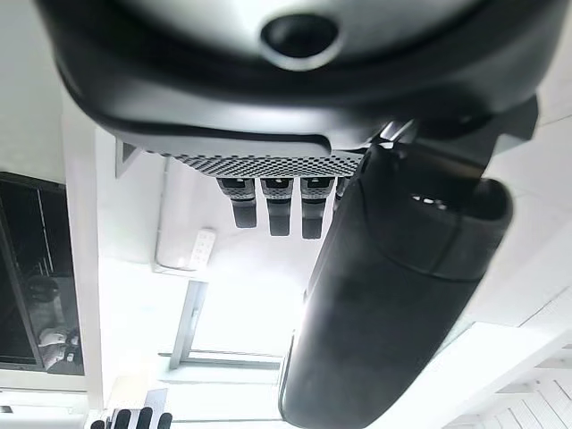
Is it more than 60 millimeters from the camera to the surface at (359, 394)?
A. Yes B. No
A.

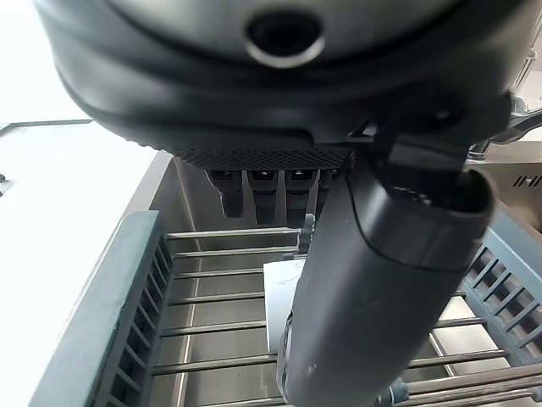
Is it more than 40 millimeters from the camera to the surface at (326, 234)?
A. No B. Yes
B.

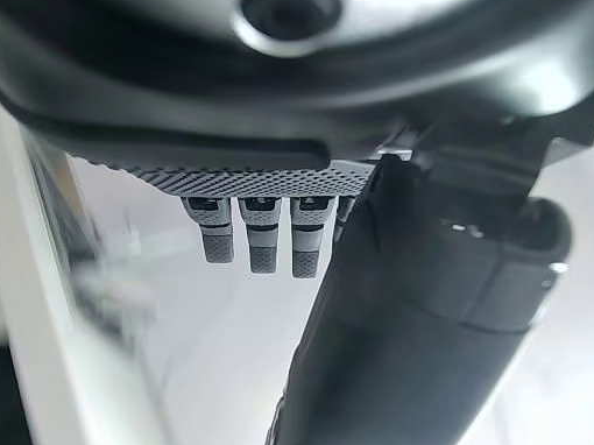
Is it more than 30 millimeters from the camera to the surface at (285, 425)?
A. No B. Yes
B.

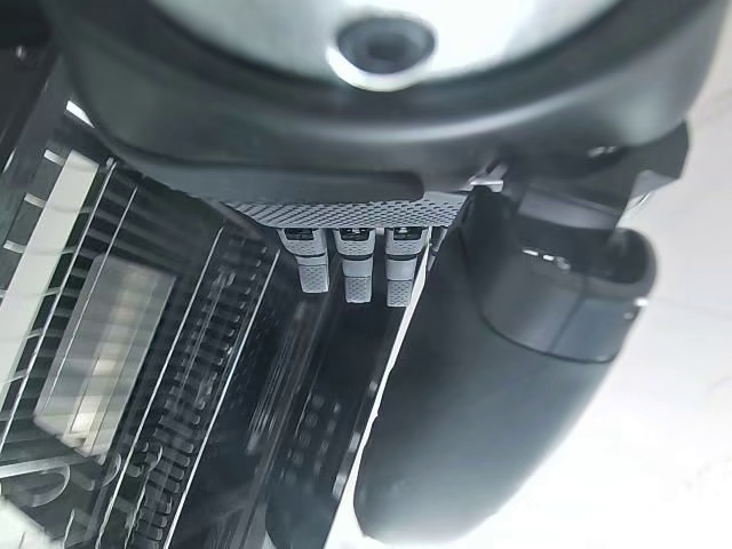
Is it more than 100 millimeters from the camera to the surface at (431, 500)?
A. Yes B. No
B.

